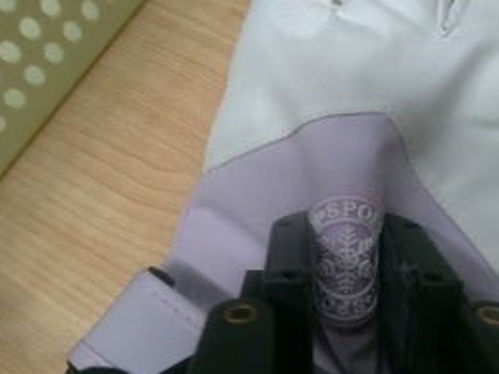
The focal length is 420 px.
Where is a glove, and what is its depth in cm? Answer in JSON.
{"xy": [420, 110], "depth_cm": 9.0}
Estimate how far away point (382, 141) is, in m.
0.090
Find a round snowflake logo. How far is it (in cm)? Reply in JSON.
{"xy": [345, 216], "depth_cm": 8.9}
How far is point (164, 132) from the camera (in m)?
0.205
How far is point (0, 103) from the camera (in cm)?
19.6
